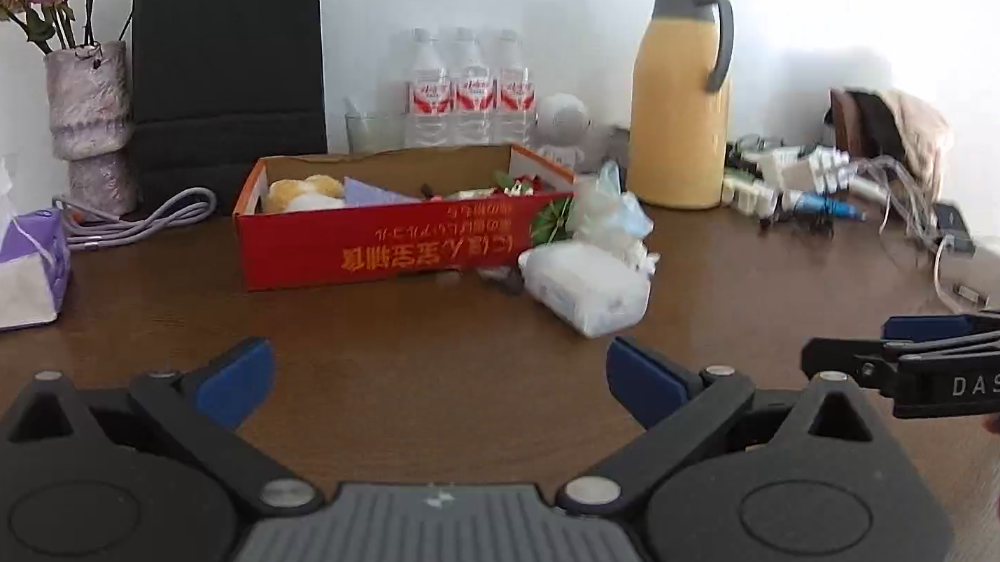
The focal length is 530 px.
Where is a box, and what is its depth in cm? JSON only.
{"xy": [352, 243], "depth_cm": 43.7}
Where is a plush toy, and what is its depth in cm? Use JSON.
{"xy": [286, 189], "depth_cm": 53.5}
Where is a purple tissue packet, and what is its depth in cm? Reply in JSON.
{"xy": [17, 287], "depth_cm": 32.9}
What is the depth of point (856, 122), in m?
0.773
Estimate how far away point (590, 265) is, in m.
0.389
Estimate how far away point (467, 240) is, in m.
0.462
